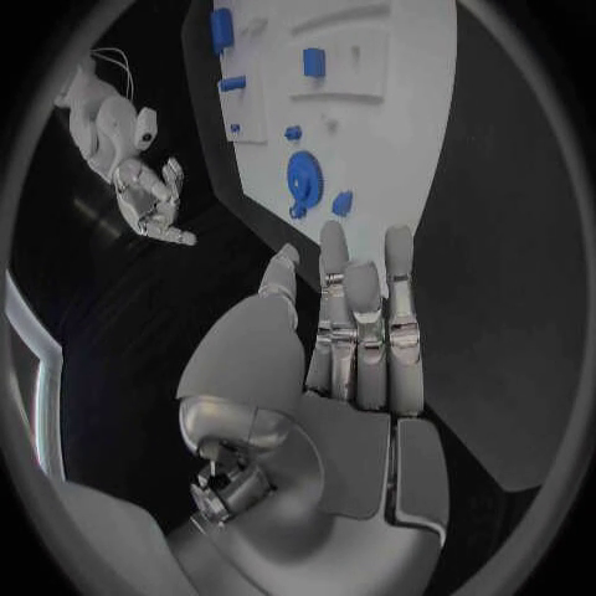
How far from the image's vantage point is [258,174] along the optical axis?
0.992ft

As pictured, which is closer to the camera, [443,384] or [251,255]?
[443,384]

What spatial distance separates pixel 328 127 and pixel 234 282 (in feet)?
2.367

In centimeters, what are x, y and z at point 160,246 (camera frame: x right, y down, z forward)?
(-108.3, -32.3, 100.8)

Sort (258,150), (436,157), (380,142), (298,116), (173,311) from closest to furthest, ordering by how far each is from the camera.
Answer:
(436,157)
(380,142)
(298,116)
(258,150)
(173,311)

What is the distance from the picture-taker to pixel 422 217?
0.134 meters

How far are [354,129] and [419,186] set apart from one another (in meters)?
0.078

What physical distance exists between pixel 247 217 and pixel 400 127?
0.443 metres

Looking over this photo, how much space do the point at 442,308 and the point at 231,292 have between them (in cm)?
76.3

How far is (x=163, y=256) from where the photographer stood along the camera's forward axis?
0.938 metres

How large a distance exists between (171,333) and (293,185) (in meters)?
0.770

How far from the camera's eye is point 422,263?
15.7 cm

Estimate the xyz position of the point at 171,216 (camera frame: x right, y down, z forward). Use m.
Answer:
(-0.207, -0.105, 0.210)

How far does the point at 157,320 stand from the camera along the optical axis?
67.8 cm

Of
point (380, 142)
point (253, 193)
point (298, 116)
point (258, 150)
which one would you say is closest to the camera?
point (380, 142)

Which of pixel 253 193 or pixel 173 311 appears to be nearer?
pixel 253 193

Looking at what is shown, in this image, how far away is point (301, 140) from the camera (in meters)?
0.188

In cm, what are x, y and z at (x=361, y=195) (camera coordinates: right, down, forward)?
(7.0, -9.6, 17.5)

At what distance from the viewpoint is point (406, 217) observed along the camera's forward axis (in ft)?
0.483

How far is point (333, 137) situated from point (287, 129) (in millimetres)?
62

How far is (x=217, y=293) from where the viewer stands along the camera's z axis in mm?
746

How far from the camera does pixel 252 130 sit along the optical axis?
0.238 metres

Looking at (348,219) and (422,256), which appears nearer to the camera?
(422,256)
